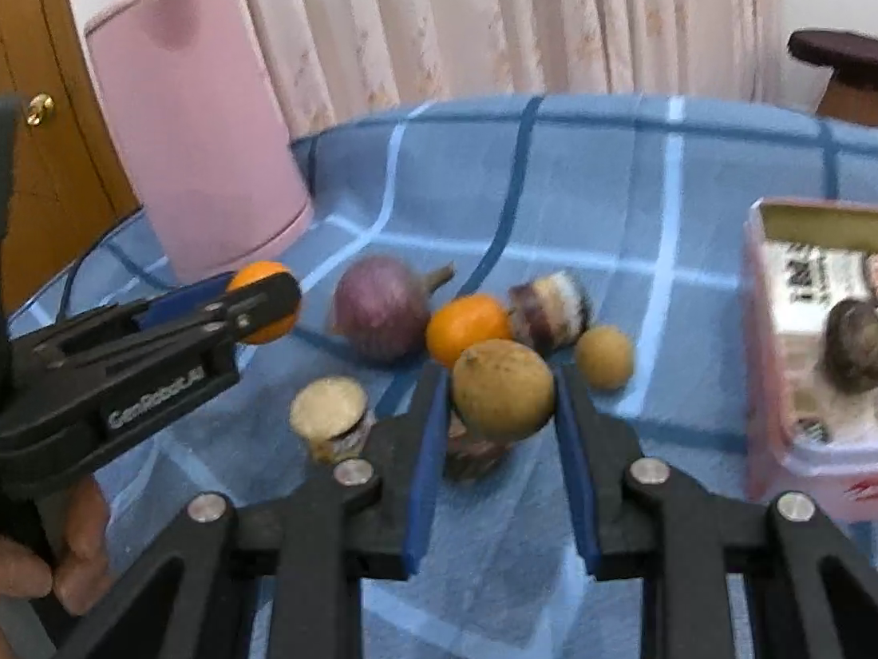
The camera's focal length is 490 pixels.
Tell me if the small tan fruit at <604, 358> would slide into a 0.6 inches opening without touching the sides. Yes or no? No.
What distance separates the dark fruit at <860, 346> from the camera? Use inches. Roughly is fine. Approximately 6 inches.
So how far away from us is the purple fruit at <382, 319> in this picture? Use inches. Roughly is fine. Approximately 9 inches.
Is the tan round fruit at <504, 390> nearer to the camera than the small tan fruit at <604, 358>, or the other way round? The tan round fruit.
